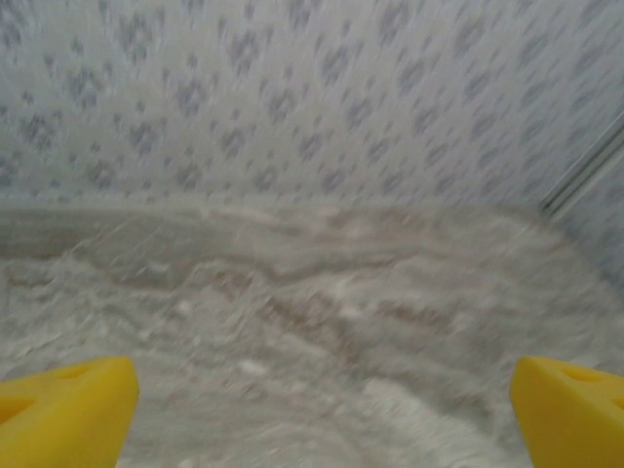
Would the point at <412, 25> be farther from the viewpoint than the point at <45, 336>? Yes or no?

Yes

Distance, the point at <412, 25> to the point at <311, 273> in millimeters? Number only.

349

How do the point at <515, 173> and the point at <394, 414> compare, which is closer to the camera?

point at <394, 414>

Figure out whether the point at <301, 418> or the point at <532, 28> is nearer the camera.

point at <301, 418>

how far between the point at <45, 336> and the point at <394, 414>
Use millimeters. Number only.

393

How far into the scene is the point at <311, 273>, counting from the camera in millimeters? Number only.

549

